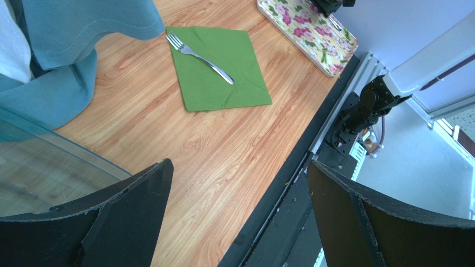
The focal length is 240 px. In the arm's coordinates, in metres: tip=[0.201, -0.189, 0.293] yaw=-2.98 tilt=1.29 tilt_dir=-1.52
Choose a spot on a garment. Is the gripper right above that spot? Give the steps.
Garment: pixel (15, 53)
Spot straight below the gripper: (178, 210)
Offset right in the picture ≈ -0.240 m
Offset up in the picture ≈ 0.177 m
Picture right, in the arm's axes = (cos(yaw), sin(yaw)) = (cos(-2.98), sin(-2.98)) = (-0.987, -0.161)
Picture up, in the arm's axes = (-sin(yaw), cos(yaw)) = (0.161, -0.987)
Move = offset right * picture right + offset up * picture up = -0.240 * (-0.987, -0.161) + 0.177 * (0.161, -0.987) = (0.265, -0.136) m
New position = tip + move = (0.201, -0.189) + (0.265, -0.136) = (0.466, -0.325) m
Distance to move = sqrt(0.265^2 + (-0.136)^2) = 0.298 m
Lined up (within 0.02 m)? 0.298 >= 0.02, so no
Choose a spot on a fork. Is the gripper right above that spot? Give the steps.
Fork: pixel (180, 46)
Spot straight below the gripper: (178, 210)
Offset right in the picture ≈ -0.033 m
Offset up in the picture ≈ 0.324 m
Picture right, in the arm's axes = (cos(yaw), sin(yaw)) = (cos(-2.98), sin(-2.98)) = (-0.987, -0.161)
Picture up, in the arm's axes = (-sin(yaw), cos(yaw)) = (0.161, -0.987)
Move = offset right * picture right + offset up * picture up = -0.033 * (-0.987, -0.161) + 0.324 * (0.161, -0.987) = (0.085, -0.314) m
New position = tip + move = (0.201, -0.189) + (0.085, -0.314) = (0.286, -0.503) m
Distance to move = sqrt(0.085^2 + (-0.314)^2) = 0.325 m
Lined up (within 0.02 m)? 0.325 >= 0.02, so no
